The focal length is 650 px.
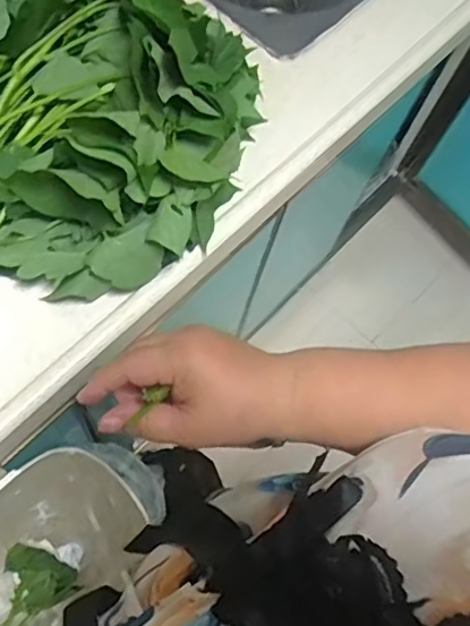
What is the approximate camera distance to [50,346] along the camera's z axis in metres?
0.531

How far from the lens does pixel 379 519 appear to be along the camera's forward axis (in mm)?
275

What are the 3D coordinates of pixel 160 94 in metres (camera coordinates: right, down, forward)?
(-0.058, -0.170, 0.495)

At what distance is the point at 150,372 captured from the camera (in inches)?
14.83

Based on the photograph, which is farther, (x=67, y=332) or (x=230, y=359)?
(x=67, y=332)

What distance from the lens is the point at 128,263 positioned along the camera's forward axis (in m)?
0.519

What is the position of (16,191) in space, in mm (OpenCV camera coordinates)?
(-177, -98, 509)

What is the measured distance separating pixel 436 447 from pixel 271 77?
0.460 meters

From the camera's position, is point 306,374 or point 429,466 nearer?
point 429,466

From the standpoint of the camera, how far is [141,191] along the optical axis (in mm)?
485

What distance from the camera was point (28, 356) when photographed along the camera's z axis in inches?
20.76

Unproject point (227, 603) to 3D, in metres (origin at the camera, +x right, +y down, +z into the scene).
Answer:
(-0.004, 0.122, 0.275)

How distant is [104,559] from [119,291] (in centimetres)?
32.5

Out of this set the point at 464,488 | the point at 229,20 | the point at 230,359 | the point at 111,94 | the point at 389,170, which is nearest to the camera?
the point at 464,488

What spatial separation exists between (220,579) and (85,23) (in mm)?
477

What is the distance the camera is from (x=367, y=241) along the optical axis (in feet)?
5.312

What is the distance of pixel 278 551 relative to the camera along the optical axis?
0.959ft

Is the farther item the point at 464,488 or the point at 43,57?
the point at 43,57

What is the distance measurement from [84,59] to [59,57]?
0.021 m

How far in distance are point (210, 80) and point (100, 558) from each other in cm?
50.8

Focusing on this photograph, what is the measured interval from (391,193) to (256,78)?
945 millimetres

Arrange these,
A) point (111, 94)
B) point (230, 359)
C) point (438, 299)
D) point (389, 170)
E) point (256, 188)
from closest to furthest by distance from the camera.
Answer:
point (230, 359)
point (111, 94)
point (256, 188)
point (389, 170)
point (438, 299)

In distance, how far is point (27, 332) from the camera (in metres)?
0.535
